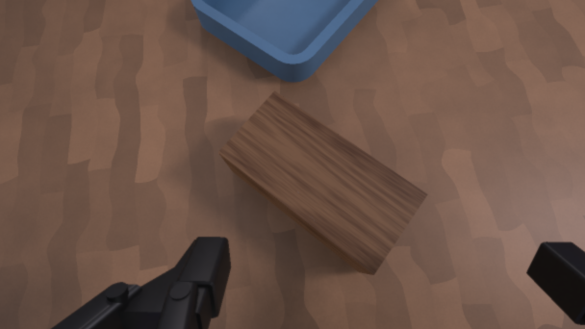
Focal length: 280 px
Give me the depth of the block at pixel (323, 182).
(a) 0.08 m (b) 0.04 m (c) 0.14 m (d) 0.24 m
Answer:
(c)
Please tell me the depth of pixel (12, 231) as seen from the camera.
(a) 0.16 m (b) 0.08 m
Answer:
(a)
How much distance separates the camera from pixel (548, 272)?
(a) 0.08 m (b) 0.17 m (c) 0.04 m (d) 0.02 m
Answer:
(a)
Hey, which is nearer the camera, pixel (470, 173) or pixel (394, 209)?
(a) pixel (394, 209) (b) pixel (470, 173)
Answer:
(a)
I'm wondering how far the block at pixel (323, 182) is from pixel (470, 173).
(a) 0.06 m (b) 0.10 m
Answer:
(b)
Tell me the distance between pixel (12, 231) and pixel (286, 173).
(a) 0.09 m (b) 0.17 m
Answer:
(b)
